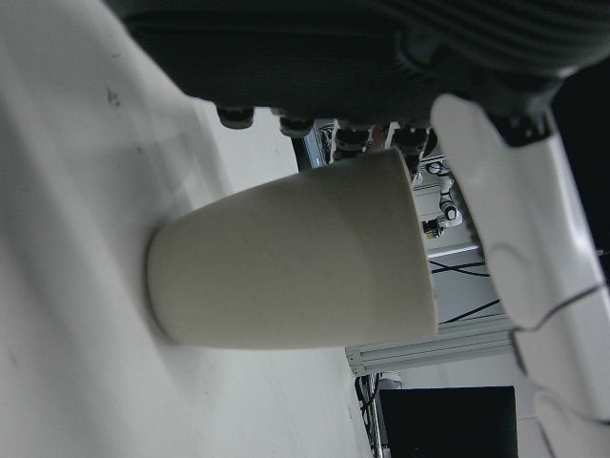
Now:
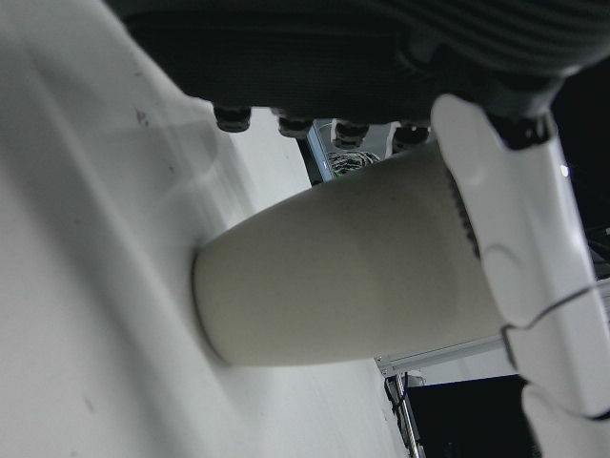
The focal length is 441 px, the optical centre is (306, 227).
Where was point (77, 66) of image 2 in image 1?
[48, 43]
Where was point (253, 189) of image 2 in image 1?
[231, 178]
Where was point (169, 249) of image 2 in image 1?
[124, 226]
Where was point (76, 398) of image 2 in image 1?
[1, 351]
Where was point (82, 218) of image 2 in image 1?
[32, 188]
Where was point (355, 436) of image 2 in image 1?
[311, 428]
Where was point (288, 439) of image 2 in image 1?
[232, 421]
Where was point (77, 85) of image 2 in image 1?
[45, 61]
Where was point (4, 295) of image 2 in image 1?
out of view
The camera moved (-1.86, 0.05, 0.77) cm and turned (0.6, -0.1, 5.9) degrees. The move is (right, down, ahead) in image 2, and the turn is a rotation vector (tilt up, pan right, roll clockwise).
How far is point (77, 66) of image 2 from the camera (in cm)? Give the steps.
In image 1: (48, 43)
Lens distortion: small
Corrected for the turn = (48, 43) rotated by (-0.6, 0.1, -5.9) degrees = (33, 76)
Parallax in x = 33 - 77 = -44 px
Pixels from centre = 33 - 306 = -273 px
Depth = (focal length · move right - pixels from centre · move ahead) / parallax = (441 · (-1.86) - (-273) · 0.77) / (-44) = (-820.26 - (-210.21)) / (-44) = -610.05 / (-44) = 13.9 cm
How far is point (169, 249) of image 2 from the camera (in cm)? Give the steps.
In image 1: (124, 226)
Lens distortion: small
Corrected for the turn = (124, 226) rotated by (-0.6, 0.1, -5.9) degrees = (126, 249)
Parallax in x = 126 - 169 = -43 px
Pixels from centre = 126 - 306 = -180 px
Depth = (focal length · move right - pixels from centre · move ahead) / parallax = (441 · (-1.86) - (-180) · 0.77) / (-43) = (-820.26 - (-138.6)) / (-43) = -681.66 / (-43) = 15.9 cm
